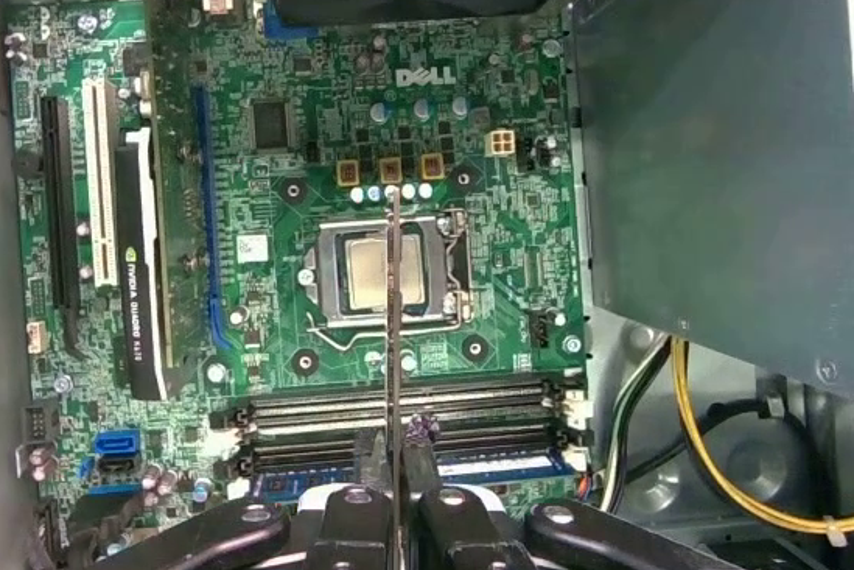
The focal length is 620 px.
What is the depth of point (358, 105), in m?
0.273
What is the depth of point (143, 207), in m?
0.199
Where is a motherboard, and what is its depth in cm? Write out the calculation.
Position in the image: (212, 165)
Edges: (21, 252), (574, 219)
Size in pixels = sqrt((574 - 21)**2 + (252 - 219)**2) = 554 px
Actual size ~ 24.4 cm
Depth = focal length * actual size / size in pixels = 620 * 24.4 / 554 = 27.3 cm
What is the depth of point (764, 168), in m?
0.165
